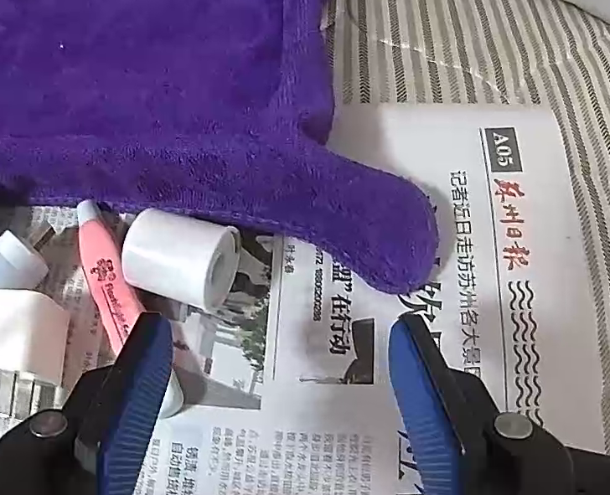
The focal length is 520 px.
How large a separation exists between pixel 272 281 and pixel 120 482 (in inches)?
4.35

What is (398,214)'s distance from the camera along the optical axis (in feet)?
0.519

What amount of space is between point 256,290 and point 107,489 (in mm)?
113

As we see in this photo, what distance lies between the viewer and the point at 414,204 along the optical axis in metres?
0.160

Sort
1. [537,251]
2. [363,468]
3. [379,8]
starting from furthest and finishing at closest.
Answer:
[379,8], [537,251], [363,468]

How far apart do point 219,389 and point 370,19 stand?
183 millimetres

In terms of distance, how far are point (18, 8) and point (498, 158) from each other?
278 millimetres

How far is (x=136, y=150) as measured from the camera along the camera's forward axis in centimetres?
15.9

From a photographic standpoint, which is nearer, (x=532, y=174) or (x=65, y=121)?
(x=532, y=174)

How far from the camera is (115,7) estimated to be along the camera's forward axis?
0.242 m

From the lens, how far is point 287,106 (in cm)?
16.3

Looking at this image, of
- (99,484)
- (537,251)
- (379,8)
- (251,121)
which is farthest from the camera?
(379,8)

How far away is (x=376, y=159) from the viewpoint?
191 millimetres

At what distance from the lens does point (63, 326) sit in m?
0.164

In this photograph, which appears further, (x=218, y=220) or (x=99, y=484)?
(x=218, y=220)

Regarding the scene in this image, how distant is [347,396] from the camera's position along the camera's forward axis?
15.9 centimetres

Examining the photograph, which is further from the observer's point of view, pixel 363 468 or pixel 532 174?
pixel 532 174

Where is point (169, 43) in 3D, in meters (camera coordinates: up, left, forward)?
(0.096, 0.064, 0.225)

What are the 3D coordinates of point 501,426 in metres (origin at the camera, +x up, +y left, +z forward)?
(-0.031, -0.033, 0.079)

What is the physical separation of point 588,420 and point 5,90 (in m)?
0.291

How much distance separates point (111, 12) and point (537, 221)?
0.753ft

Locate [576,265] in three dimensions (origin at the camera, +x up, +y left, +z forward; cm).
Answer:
(-0.9, -9.7, 16.7)

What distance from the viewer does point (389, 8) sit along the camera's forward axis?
0.775ft
